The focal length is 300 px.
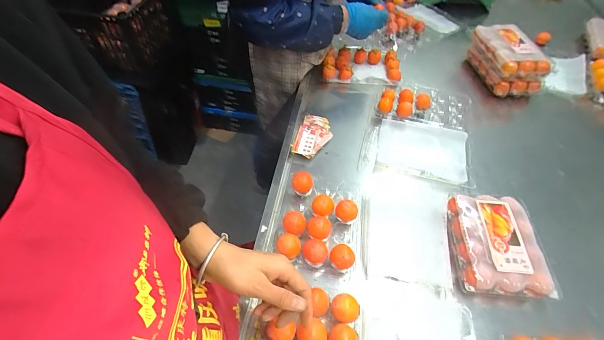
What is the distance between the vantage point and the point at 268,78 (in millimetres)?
841

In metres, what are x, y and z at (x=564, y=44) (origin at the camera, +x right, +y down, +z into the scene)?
(0.980, -0.470, 1.135)

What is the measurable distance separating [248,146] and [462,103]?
1221 mm

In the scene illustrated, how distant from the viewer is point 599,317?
54.1 centimetres

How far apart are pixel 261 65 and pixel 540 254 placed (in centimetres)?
72.7

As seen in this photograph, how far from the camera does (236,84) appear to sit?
1519 mm

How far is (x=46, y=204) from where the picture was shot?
154 millimetres

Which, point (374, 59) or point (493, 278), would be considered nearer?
point (493, 278)

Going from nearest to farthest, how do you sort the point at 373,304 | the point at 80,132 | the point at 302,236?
the point at 80,132 < the point at 373,304 < the point at 302,236

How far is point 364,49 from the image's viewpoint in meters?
0.937

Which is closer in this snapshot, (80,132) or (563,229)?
(80,132)

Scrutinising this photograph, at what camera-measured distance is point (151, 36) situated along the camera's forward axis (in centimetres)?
117.5

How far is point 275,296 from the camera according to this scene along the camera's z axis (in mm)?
355

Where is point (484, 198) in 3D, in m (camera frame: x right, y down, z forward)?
(0.357, 0.055, 0.595)

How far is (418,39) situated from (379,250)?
797mm

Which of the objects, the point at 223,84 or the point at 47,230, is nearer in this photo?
the point at 47,230

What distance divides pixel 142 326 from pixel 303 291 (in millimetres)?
218

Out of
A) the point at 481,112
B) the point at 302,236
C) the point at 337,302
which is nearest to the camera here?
the point at 337,302

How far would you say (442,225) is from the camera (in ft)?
1.913

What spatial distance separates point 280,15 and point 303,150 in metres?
0.288

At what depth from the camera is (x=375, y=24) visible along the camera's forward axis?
2.596 feet

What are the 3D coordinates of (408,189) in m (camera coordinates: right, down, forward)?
(0.228, 0.043, 0.651)

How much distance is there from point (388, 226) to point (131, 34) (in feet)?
3.551
